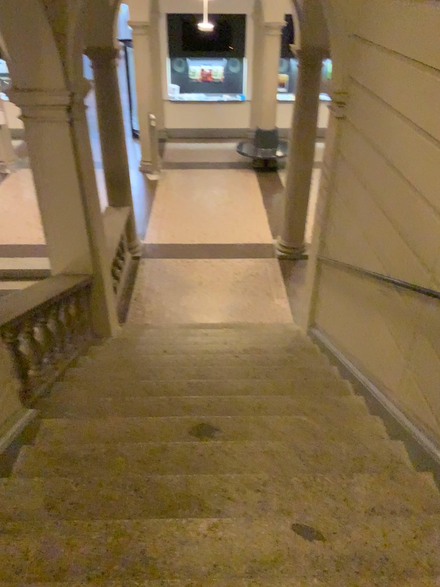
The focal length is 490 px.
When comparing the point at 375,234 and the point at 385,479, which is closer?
the point at 385,479

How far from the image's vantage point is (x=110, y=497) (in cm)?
231

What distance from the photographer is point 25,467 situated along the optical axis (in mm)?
2590

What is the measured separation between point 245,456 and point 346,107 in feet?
9.48

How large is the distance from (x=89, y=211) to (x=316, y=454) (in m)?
3.12

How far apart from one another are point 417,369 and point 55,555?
1.97 metres

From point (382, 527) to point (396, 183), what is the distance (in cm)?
190

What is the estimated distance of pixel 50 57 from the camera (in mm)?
3791

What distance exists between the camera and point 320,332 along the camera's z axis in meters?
4.92

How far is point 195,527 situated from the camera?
2.07 m

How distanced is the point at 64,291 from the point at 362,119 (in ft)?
8.81

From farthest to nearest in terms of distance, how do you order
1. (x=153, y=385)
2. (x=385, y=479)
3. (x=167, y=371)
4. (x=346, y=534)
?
1. (x=167, y=371)
2. (x=153, y=385)
3. (x=385, y=479)
4. (x=346, y=534)

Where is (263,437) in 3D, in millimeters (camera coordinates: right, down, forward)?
(267, 904, 2924)

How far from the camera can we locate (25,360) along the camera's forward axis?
3.33 metres

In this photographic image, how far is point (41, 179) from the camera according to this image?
14.4 ft

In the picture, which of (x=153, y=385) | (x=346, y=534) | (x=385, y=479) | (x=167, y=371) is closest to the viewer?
(x=346, y=534)

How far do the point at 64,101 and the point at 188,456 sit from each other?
3.01 metres

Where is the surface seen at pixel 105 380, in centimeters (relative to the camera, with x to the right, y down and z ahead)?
(-93, 76, 399)

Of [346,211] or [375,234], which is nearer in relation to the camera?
[375,234]

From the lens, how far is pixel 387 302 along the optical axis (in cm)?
312

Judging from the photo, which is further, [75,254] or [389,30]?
[75,254]

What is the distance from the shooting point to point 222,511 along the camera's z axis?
219 centimetres

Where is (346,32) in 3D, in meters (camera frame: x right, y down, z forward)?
(1.03, -2.07, 3.95)
